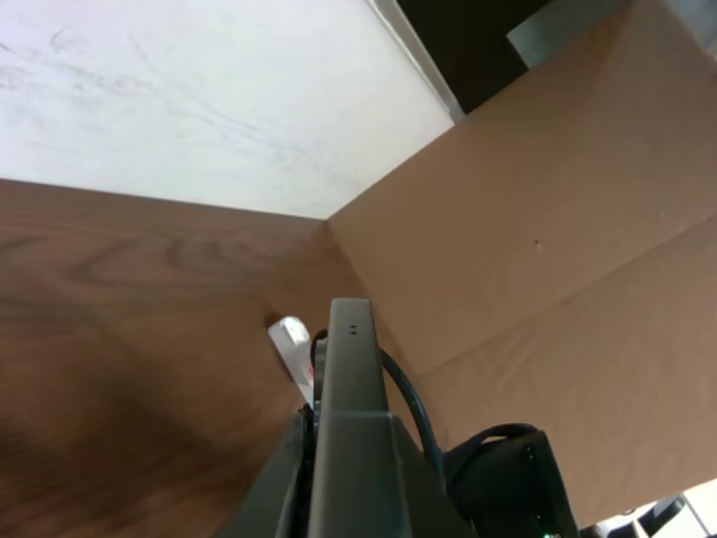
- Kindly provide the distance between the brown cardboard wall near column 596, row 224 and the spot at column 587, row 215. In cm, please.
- That's roughly 2 cm.
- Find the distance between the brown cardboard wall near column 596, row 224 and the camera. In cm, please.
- It's roughly 89 cm from the lens.
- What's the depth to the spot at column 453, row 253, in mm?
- Approximately 1009 mm.
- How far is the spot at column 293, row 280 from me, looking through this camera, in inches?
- I'd estimate 33 in.
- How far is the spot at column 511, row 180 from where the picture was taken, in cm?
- 95 cm.
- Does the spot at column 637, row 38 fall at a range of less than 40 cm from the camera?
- no
